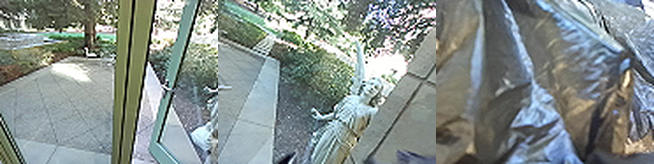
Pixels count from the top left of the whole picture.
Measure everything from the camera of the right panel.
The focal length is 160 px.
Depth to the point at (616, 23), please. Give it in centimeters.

15.5 cm

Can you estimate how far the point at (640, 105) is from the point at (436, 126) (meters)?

0.151 m

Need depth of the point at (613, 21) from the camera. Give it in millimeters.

155 mm

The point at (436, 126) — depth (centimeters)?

9.3 cm

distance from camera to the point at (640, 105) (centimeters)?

13.4 cm

